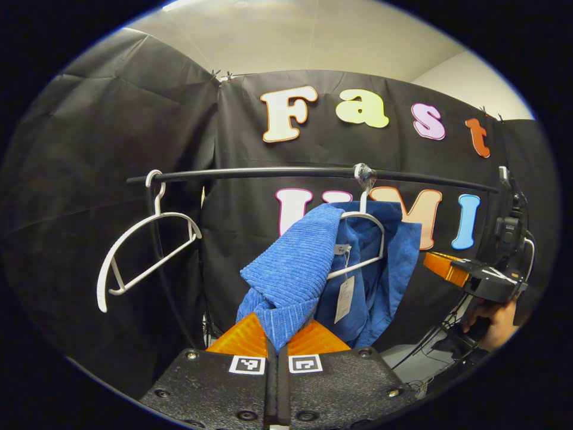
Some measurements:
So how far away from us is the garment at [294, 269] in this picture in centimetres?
12.8
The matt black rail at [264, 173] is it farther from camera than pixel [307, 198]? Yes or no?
no
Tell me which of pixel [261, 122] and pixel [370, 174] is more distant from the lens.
pixel [261, 122]
